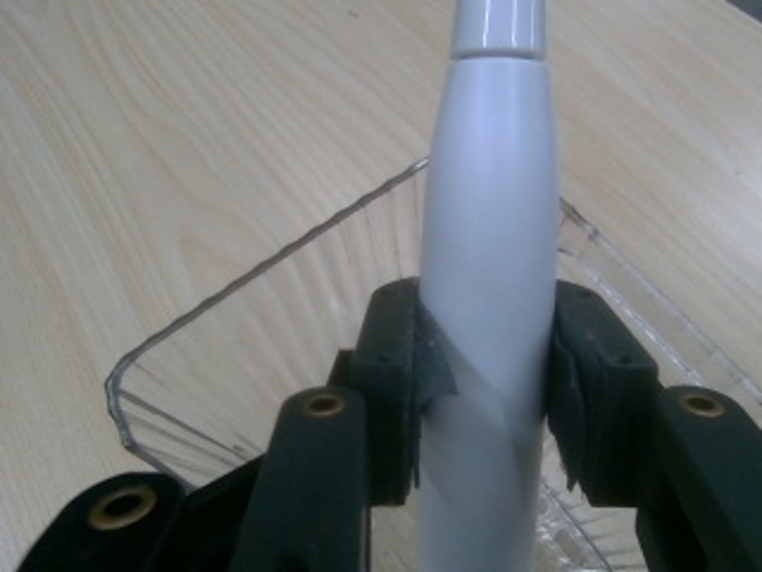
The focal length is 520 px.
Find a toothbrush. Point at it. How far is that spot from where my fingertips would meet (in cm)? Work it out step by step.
Where the fingertips would meet: at (473, 316), depth ≈ 11.2 cm
Toothbrush: at (486, 268), depth ≈ 8.3 cm
Forward = object depth - fingertip depth = 8.3 - 11.2 = -2.9 cm
Right of the fingertips ≈ 0.0 cm
Down from the fingertips ≈ -0.9 cm
Total distance = √(forward² + right² + down²) = √((-2.9)² + 0.0² + (-0.9)²) = 3.0 cm
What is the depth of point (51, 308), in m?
0.22
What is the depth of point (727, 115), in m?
0.27
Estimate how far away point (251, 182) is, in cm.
24.9
